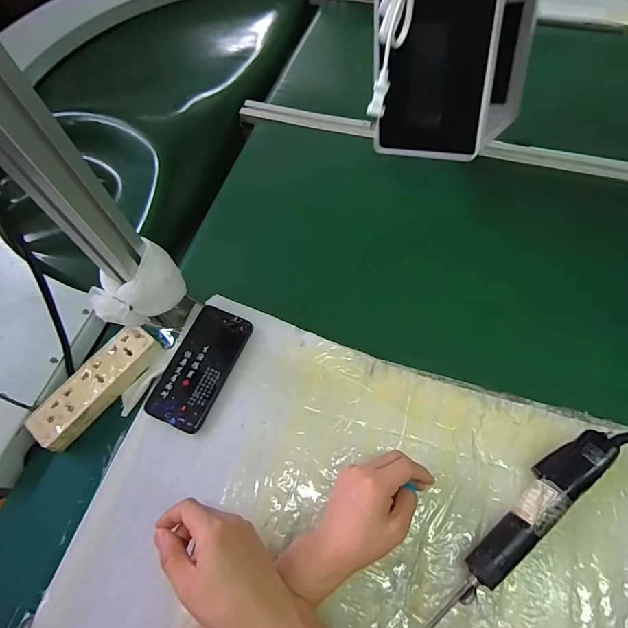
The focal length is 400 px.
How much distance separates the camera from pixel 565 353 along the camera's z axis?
662 mm

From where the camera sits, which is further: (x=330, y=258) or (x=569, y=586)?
(x=330, y=258)

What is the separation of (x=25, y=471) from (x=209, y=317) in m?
0.286

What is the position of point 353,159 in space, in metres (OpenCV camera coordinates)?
(0.075, -0.297, 0.762)

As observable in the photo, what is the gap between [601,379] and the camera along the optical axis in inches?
24.50

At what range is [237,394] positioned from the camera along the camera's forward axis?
0.494 m

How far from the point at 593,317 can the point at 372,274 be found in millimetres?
393

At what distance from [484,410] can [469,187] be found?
46.0 centimetres

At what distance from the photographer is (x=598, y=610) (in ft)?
1.247

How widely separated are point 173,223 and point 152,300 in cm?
22.8

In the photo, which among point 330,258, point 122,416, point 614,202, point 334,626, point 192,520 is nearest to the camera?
point 192,520

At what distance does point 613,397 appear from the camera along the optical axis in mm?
609

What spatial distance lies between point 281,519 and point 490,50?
1.827ft

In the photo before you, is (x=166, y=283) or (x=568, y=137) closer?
(x=166, y=283)

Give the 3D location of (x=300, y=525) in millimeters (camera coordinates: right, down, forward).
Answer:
(-15, 229, 427)

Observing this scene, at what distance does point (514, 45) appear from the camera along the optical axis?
0.551 meters

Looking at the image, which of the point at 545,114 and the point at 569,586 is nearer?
the point at 569,586

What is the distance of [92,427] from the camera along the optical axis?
19.72 inches

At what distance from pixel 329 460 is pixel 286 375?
11.5 cm

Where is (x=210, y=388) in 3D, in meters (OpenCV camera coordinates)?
(-0.129, 0.092, 0.492)

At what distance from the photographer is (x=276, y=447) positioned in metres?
0.468

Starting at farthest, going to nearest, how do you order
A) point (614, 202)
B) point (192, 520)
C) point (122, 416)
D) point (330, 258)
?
point (330, 258) → point (614, 202) → point (122, 416) → point (192, 520)

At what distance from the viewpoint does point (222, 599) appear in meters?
0.312
